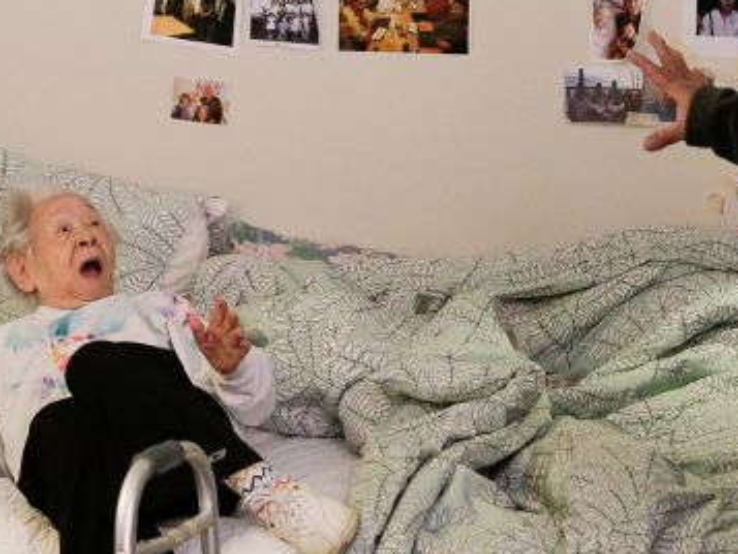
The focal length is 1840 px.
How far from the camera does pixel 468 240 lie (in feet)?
12.1

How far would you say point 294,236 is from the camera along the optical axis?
3.77m

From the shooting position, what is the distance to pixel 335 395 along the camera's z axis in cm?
292

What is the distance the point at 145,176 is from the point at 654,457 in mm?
1621

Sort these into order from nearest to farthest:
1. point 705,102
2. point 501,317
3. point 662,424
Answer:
point 705,102 < point 662,424 < point 501,317

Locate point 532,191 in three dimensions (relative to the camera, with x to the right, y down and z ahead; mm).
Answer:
(322, -170, 3649)

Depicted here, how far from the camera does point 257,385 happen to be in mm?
2872

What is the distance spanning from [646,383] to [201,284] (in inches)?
36.7

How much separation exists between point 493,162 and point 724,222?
0.46m

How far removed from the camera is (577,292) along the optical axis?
10.7ft

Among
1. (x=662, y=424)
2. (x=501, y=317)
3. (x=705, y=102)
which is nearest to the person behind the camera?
(x=705, y=102)

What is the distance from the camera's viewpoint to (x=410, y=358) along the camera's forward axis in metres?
2.84

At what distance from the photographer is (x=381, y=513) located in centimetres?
244

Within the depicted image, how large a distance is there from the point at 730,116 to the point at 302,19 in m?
1.64

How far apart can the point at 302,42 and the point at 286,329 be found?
0.91 meters

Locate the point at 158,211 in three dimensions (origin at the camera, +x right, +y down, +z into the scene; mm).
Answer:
(-418, -129, 3639)

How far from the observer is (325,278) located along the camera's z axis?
3.39 metres

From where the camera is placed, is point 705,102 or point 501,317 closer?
point 705,102

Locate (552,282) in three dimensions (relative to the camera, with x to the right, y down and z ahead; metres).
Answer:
(0.32, 0.01, 3.27)

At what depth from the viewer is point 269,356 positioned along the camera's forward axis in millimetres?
2945

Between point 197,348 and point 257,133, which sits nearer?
point 197,348

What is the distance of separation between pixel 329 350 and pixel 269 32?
1.00 meters

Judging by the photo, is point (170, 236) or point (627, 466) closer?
point (627, 466)
